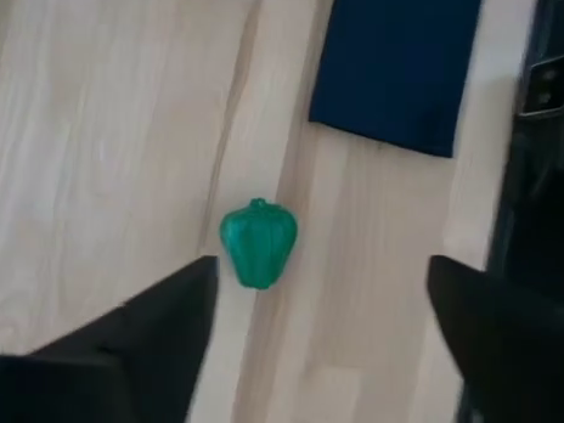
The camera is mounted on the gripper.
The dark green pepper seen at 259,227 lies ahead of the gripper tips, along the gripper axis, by 14.6 cm.
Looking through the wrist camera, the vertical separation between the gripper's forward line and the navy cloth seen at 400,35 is 7.6 cm up.
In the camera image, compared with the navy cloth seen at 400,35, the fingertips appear lower.
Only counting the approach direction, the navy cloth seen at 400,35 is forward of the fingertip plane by 22.2 cm.
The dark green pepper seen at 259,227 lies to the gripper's left.
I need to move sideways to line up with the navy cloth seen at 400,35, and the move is 7.0 cm to the right.
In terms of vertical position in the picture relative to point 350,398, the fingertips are further up.
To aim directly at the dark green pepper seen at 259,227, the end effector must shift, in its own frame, down.
